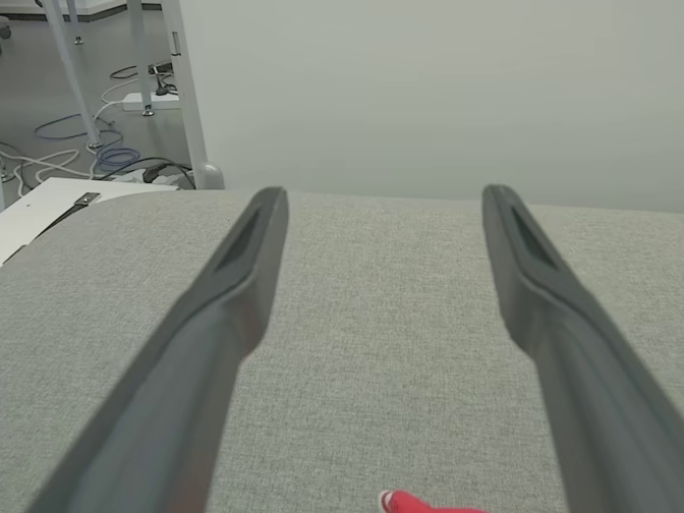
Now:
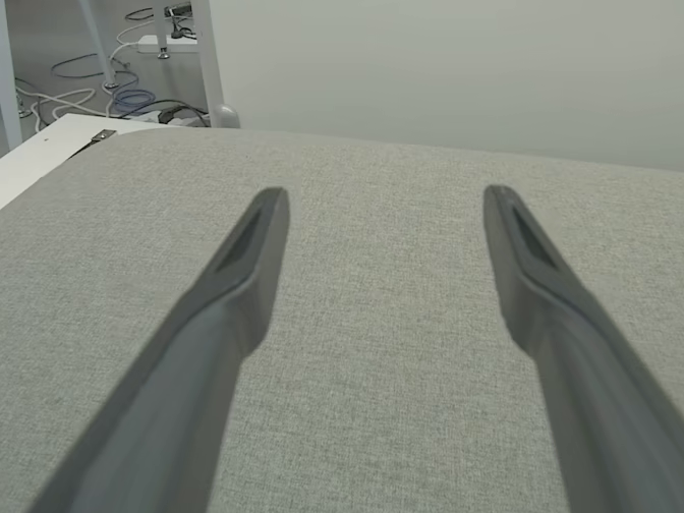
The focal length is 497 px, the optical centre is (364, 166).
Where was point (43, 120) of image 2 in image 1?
[26, 184]
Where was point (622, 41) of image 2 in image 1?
[593, 85]
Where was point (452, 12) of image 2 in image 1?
[427, 65]
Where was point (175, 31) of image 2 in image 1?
[160, 87]
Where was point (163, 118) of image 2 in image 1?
[147, 177]
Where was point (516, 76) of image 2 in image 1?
[493, 123]
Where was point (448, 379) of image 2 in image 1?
[437, 448]
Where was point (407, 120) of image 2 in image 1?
[390, 170]
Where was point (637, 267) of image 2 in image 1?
[621, 316]
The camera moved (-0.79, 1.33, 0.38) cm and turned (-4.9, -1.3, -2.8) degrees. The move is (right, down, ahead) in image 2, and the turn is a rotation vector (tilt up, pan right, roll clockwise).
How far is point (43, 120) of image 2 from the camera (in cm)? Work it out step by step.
Same point in image 1: (26, 184)
Lens distortion: small
Corrected for the turn = (26, 184) rotated by (4.9, 1.3, 2.8) degrees = (42, 125)
Disparity in y = 125 - 120 = 5 px, too small to triangulate
Depth ~ 128.4 cm
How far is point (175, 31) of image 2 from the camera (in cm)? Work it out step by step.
Same point in image 1: (160, 87)
Lens distortion: small
Corrected for the turn = (160, 87) rotated by (4.9, 1.3, 2.8) degrees = (175, 34)
Disparity in y = 34 - 31 = 3 px, too small to triangulate
Depth ~ 182.0 cm
